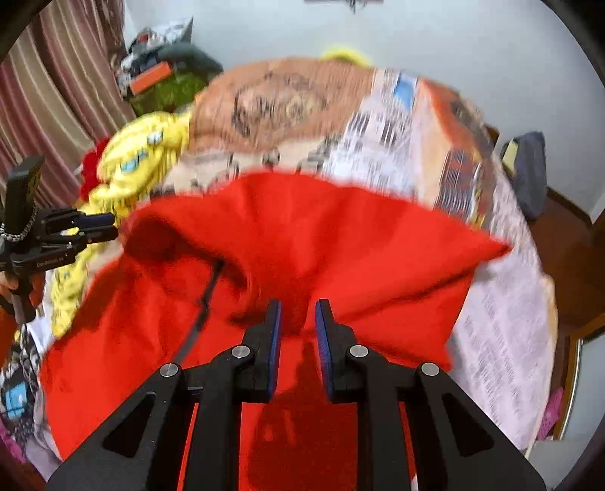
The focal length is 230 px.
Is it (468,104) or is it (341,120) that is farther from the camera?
(468,104)

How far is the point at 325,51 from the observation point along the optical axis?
0.933 metres

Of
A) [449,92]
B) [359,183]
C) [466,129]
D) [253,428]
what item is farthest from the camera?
[449,92]

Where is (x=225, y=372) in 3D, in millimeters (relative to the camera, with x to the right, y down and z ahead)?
(-22, 39, 64)

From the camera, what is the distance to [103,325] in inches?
7.08

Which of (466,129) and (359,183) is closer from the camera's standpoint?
(359,183)

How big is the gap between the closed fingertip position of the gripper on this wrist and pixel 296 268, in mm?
60

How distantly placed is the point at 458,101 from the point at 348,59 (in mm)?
839

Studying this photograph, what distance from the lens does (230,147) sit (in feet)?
1.621

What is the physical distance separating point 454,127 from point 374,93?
19.3cm

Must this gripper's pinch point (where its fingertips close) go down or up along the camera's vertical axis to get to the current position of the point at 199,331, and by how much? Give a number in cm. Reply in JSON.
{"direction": "down", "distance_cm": 4.0}

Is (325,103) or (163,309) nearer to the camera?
(163,309)

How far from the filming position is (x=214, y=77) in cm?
127.8

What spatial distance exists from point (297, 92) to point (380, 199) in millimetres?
416

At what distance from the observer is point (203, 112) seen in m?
0.460

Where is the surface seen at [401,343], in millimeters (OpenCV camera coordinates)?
(74, 65, 141)

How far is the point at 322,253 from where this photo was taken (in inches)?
7.51

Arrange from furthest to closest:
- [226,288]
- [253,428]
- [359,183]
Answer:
[359,183], [226,288], [253,428]

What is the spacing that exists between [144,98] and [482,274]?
1.788 m

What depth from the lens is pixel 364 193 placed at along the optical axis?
218mm

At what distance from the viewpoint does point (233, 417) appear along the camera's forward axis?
49 mm

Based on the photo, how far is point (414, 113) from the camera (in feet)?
1.155

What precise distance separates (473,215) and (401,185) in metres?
0.133

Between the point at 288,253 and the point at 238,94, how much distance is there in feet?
1.551

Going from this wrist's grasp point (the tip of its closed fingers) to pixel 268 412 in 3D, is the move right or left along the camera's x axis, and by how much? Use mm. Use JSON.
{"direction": "left", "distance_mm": 20}

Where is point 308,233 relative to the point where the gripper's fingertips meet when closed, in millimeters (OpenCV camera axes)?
(10, -50, 67)

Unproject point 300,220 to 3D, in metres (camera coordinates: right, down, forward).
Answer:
(0.004, -0.026, 0.207)
